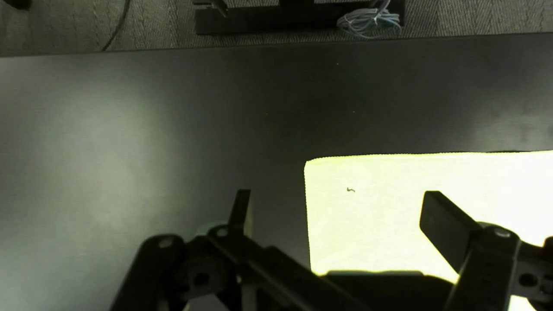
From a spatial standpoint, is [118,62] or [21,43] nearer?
[118,62]

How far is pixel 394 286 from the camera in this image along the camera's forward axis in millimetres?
91

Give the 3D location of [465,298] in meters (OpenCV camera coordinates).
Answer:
(0.044, 0.033, 0.075)

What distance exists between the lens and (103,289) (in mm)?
376

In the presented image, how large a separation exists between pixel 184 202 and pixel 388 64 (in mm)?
254

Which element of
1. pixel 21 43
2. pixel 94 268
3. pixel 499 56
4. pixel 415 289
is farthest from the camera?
pixel 21 43

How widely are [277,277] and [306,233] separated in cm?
26.5

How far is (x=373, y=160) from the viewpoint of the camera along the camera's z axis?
1.060 ft

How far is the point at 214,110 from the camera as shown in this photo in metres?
0.327

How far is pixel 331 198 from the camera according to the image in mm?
334

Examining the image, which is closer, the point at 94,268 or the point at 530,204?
the point at 530,204

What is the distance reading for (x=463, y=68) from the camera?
29.9 cm

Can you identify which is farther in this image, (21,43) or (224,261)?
(21,43)

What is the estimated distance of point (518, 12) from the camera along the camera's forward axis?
36.25 inches

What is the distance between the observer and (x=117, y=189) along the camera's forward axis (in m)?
0.352

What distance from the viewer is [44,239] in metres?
0.370

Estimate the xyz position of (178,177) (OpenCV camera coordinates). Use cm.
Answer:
(-10.7, 2.2, 34.3)

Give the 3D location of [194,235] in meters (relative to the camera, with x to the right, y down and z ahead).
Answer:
(-0.093, 0.087, 0.354)

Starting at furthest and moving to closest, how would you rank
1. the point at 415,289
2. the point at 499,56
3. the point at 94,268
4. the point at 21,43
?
the point at 21,43
the point at 94,268
the point at 499,56
the point at 415,289

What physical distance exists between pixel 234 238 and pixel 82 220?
328 millimetres

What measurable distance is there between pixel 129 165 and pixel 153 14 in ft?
2.865

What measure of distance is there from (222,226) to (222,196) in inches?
9.05

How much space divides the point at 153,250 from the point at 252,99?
0.776ft
